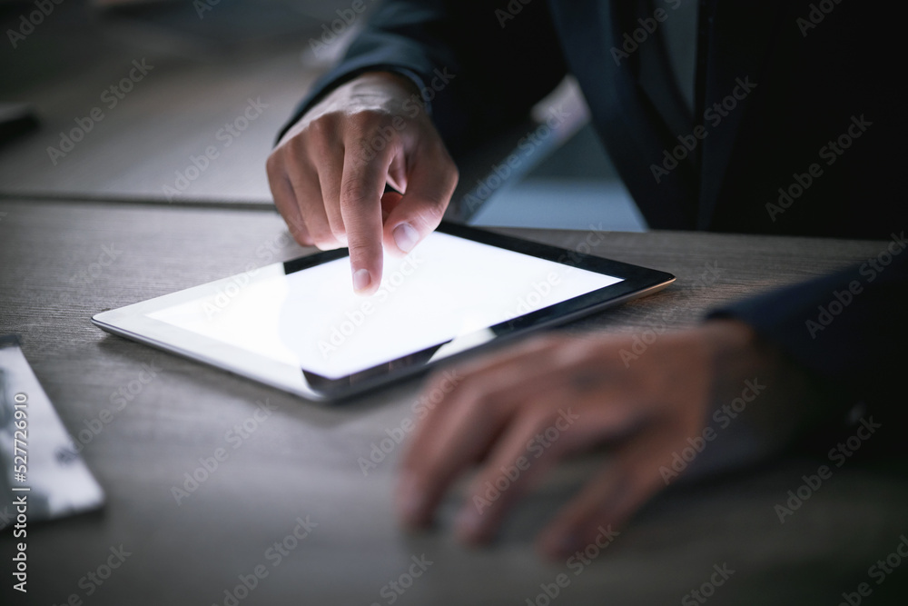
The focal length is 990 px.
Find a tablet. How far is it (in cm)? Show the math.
Position in the image: (387, 322)
Endpoints: (101, 327), (673, 277)
Size in pixels = √((673 − 101)² + (327 − 277)²) = 574 px
True size ≈ 29.0 cm
Distance from the camera = focal length × true size ÷ size in pixels = 990 × 29.0 ÷ 574 = 50.0 cm
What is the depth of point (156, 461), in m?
0.403
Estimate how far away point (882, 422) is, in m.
0.397
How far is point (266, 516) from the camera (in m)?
0.374
